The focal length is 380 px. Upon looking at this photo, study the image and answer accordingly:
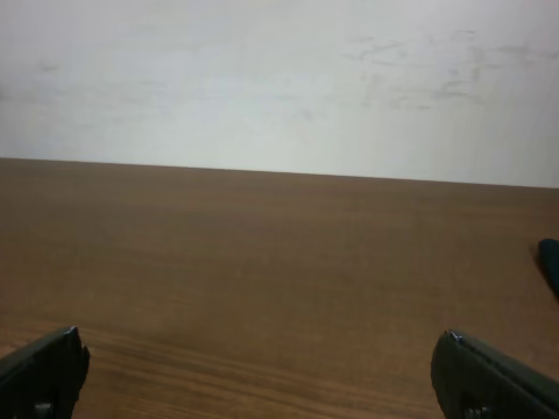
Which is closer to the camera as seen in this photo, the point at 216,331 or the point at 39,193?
the point at 216,331

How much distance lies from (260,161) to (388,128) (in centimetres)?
20.8

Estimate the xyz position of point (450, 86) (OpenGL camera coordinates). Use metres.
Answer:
(0.238, 0.172, -0.539)

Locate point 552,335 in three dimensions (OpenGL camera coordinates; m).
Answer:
(0.229, -0.106, -0.328)

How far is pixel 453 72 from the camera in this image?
530mm

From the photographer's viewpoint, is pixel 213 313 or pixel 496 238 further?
pixel 496 238

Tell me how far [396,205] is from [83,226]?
429 millimetres

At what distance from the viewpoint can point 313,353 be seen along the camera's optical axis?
1.023ft

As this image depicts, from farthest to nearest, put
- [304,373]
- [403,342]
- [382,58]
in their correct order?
[382,58], [403,342], [304,373]

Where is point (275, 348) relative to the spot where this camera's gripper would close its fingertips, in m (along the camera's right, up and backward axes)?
(0.002, -0.082, -0.222)

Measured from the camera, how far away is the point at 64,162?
27.78 inches

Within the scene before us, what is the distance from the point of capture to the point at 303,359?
0.31 m

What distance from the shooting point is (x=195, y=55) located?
0.57 m

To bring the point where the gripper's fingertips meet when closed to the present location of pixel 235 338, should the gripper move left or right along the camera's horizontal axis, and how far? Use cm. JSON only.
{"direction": "left", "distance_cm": 3.3}

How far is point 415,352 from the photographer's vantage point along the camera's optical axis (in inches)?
12.35

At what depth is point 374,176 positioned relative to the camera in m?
0.62

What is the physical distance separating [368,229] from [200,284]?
22.0 cm

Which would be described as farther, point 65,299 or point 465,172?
point 465,172

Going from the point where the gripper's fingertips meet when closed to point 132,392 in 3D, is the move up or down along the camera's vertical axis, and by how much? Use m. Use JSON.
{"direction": "down", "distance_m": 0.103}

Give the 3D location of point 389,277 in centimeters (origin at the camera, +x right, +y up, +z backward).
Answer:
(11.3, -7.0, -39.7)

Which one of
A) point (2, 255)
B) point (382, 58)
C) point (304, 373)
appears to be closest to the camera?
point (304, 373)

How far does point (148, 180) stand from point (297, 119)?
0.27 meters

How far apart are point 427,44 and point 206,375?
1.613ft

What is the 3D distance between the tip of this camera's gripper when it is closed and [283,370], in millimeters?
222

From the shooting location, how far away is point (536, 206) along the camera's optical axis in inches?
20.81

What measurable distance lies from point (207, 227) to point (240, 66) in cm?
25.6

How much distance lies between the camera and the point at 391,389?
28.3 centimetres
